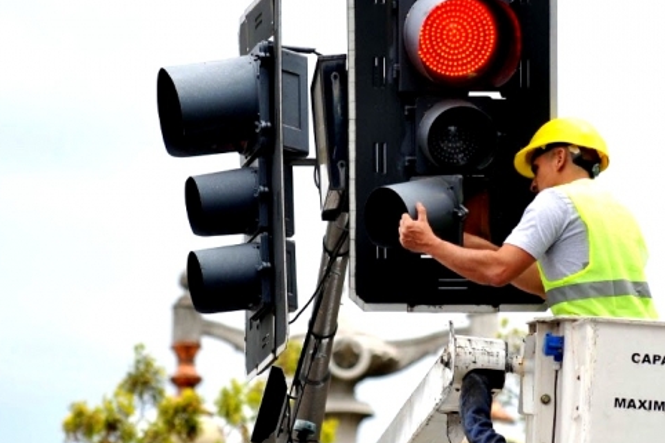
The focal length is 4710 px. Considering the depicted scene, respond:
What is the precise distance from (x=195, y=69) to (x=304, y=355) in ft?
7.56

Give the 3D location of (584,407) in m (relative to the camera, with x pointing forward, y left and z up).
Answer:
(13.92, -0.75, -0.55)

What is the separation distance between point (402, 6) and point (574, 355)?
1.45 metres

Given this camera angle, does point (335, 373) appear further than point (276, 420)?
Yes

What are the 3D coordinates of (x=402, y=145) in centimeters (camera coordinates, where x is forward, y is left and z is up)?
(1502, -22, 24)

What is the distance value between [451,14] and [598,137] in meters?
0.75

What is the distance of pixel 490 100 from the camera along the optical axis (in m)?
15.0

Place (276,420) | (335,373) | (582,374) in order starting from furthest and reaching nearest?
(335,373), (276,420), (582,374)

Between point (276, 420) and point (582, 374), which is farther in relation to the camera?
point (276, 420)

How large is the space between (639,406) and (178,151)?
2292 mm

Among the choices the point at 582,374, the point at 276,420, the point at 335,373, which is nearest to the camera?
the point at 582,374

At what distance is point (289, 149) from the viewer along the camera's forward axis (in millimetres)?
15485

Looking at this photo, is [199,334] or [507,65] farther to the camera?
[199,334]

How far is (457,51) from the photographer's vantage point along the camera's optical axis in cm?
1481

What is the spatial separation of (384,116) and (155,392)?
110 ft

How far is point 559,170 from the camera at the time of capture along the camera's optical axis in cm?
1503

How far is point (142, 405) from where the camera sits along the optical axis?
48.1 meters

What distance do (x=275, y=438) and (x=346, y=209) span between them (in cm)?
106

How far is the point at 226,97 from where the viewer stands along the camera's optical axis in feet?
50.3

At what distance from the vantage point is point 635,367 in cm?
1395

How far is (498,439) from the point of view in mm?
14541

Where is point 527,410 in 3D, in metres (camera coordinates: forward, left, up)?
(14.71, -0.61, -0.59)

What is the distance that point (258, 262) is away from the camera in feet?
50.8
